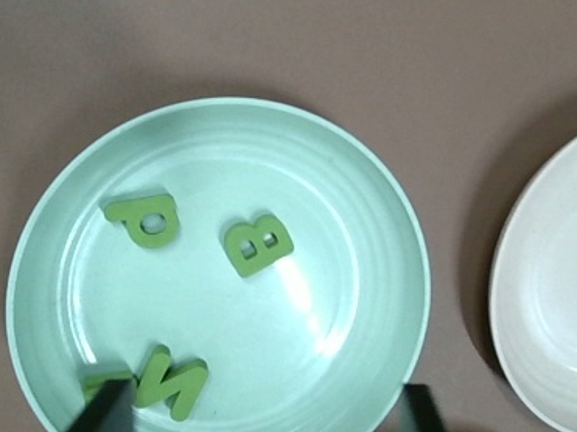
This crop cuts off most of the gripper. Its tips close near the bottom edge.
the green plate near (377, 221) lateral offset from the jaws (meters): 0.05 to the right
Fingers up or down in cam image for the green plate: up
